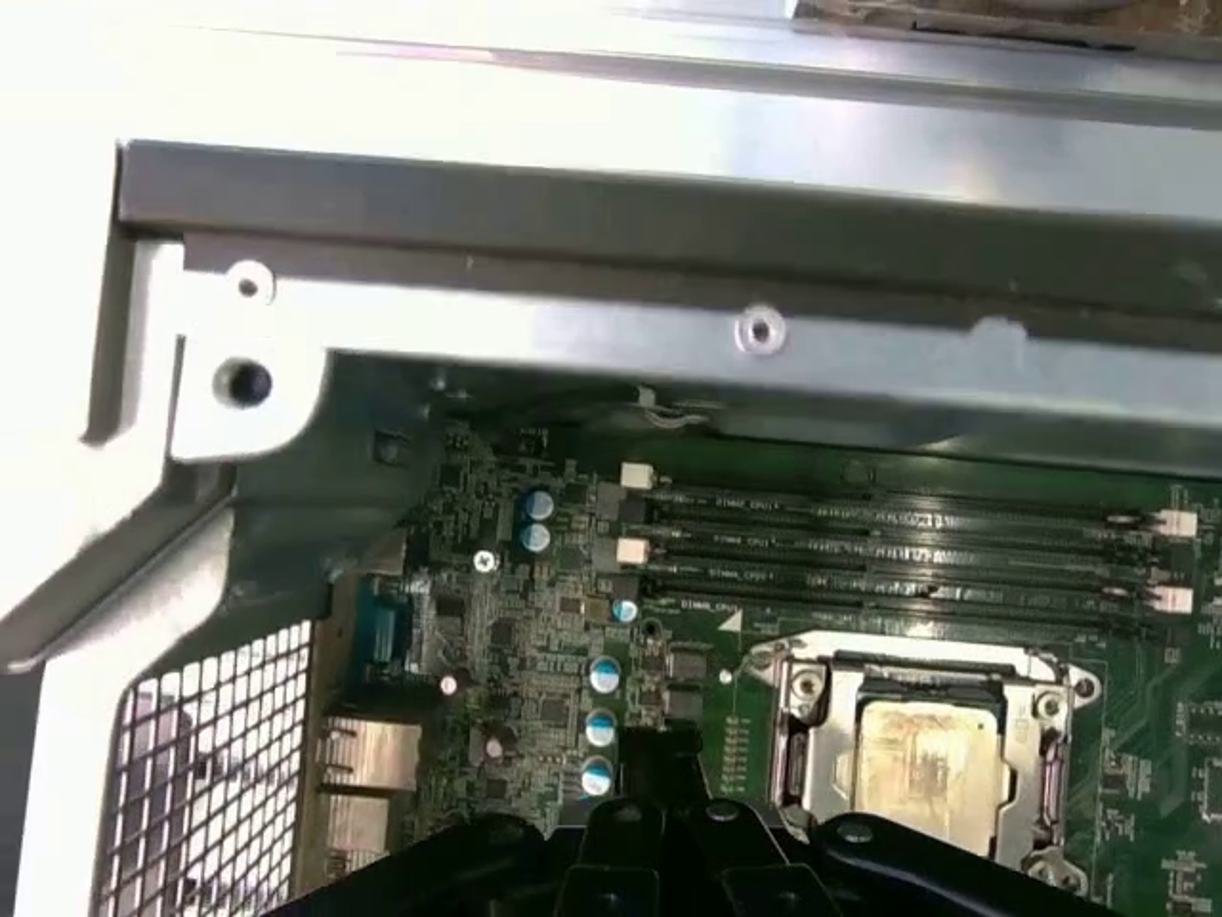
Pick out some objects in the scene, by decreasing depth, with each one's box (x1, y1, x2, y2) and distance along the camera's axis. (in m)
- green motherboard: [359, 426, 1222, 917], 0.220 m
- blue silver capacitor: [580, 757, 613, 797], 0.213 m
- blue silver capacitor: [521, 489, 556, 522], 0.213 m
- blue silver capacitor: [519, 523, 552, 554], 0.212 m
- blue silver capacitor: [588, 655, 621, 693], 0.210 m
- blue silver capacitor: [584, 711, 617, 749], 0.210 m
- metal CPU socket: [747, 630, 1102, 886], 0.210 m

